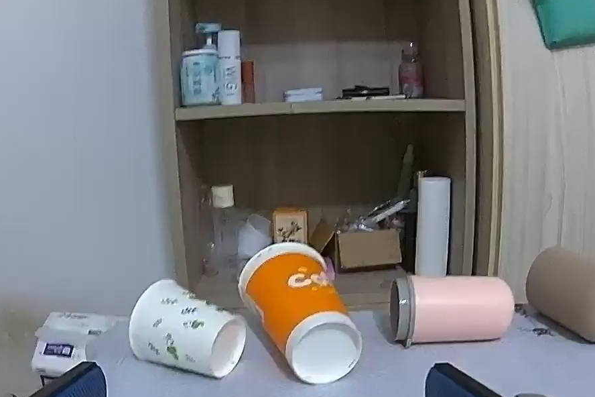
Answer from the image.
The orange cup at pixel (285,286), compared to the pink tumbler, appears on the left side in the image.
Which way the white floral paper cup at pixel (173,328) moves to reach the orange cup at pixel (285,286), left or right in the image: right.
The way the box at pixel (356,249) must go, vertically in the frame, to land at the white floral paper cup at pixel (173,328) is down.
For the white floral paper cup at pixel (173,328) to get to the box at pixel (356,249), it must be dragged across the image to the right.
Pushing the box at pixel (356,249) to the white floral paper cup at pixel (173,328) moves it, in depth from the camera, closer
